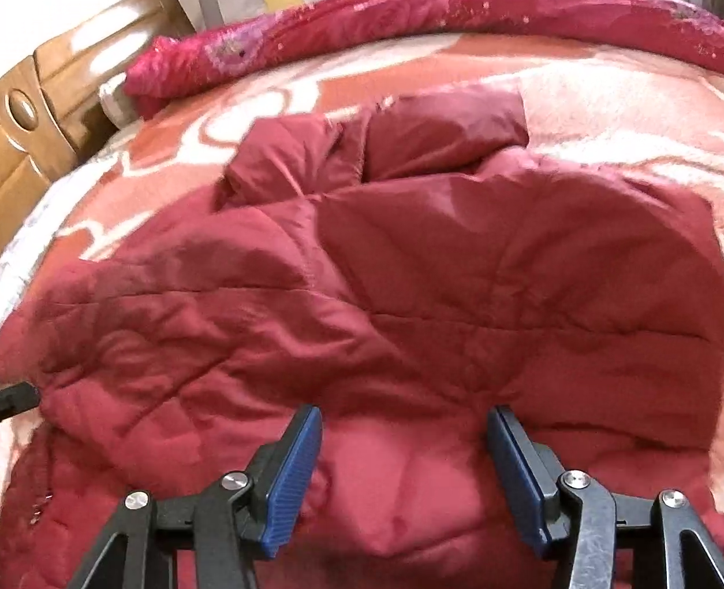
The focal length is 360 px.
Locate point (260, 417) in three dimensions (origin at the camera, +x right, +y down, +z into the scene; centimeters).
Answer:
(-3.8, 4.4, 12.1)

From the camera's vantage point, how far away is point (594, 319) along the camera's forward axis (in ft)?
0.343

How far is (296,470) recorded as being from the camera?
0.285 ft

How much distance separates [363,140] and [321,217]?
0.103m

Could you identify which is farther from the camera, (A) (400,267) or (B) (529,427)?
(A) (400,267)

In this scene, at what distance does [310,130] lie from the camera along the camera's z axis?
0.275m

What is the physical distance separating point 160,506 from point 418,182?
0.152 metres

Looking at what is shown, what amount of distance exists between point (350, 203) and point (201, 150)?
0.437 m

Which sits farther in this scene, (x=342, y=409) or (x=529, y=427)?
(x=342, y=409)

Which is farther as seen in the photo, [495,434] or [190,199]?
[190,199]

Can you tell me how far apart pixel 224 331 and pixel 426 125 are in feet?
0.595

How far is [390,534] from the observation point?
0.086 metres

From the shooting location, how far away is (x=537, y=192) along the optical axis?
0.120m

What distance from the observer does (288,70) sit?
2.108 feet

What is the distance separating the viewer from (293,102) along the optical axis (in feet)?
1.579

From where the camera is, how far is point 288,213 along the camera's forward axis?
169mm

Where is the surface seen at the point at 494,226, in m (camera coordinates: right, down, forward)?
(0.050, -0.027, 0.127)
